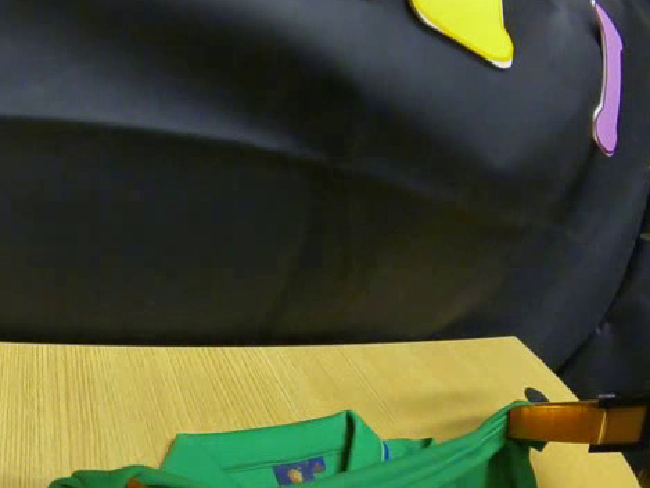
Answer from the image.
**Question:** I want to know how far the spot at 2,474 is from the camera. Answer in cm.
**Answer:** 15.2 cm

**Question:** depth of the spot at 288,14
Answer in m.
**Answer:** 0.267 m

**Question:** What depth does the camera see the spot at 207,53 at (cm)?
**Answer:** 25.1 cm

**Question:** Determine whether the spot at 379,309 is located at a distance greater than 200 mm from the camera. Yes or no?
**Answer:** yes

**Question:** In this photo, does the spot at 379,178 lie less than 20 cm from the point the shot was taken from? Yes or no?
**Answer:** no

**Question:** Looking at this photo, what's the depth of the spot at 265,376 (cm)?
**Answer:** 33.2 cm

